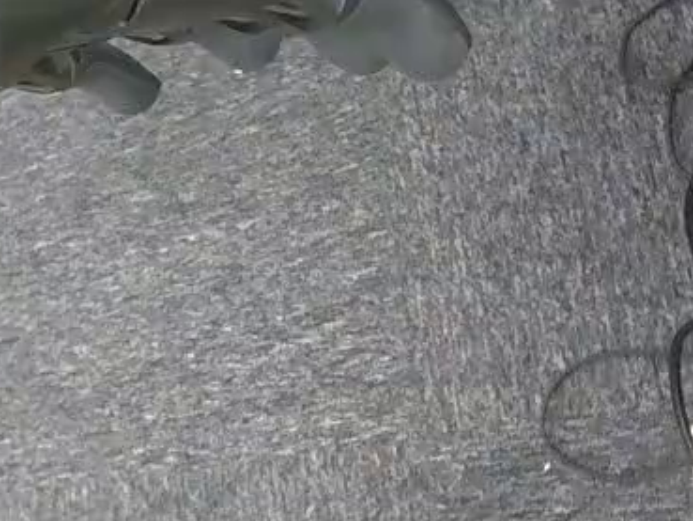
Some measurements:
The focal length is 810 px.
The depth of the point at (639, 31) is 69.3 cm.
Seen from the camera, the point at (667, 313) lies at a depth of 62.6 cm.
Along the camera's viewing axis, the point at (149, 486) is 74.0 cm out.
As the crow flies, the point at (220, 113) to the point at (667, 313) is 46.2 cm.
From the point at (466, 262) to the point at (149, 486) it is 36.1 cm.
